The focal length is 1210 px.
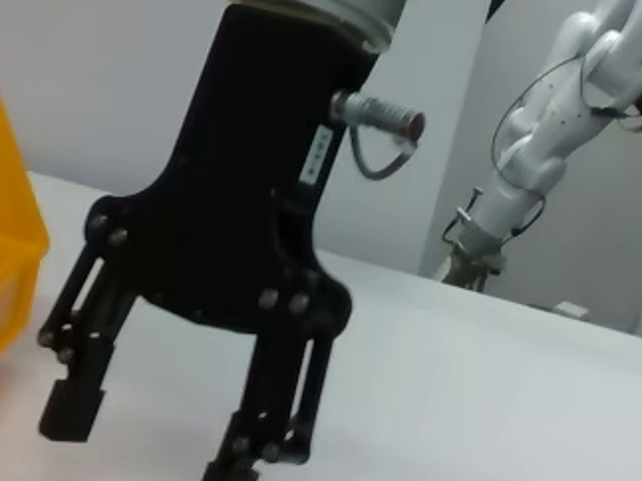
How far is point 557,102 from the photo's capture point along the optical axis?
6.238ft

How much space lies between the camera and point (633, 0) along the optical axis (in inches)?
77.69

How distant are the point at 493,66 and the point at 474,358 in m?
1.995

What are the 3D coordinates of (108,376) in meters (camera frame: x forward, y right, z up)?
(0.538, -0.094, -0.061)

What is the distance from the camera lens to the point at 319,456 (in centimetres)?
51.7

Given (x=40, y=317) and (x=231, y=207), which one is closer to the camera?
(x=231, y=207)

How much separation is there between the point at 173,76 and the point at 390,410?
0.342 m

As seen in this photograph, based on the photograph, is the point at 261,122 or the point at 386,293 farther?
the point at 386,293

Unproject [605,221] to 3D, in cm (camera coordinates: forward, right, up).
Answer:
(259.6, 59.1, 4.2)

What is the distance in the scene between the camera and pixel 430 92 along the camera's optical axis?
82.2cm

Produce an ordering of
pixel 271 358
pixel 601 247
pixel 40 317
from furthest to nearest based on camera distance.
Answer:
pixel 601 247 → pixel 40 317 → pixel 271 358

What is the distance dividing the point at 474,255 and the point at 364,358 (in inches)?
57.55

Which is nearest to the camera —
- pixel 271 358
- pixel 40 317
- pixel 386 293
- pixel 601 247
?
pixel 271 358

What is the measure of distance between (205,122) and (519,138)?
5.447ft

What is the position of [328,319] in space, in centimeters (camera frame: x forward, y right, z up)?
(37.1, 0.2, -2.4)

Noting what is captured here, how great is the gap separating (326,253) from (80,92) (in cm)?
21.0

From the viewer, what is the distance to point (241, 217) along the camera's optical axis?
36.6 cm

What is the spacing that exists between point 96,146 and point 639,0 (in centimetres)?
123.7

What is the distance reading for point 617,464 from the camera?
1.922 ft

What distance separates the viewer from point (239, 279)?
14.38 inches

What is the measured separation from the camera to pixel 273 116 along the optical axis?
364 mm

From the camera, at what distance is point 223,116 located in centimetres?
36.8
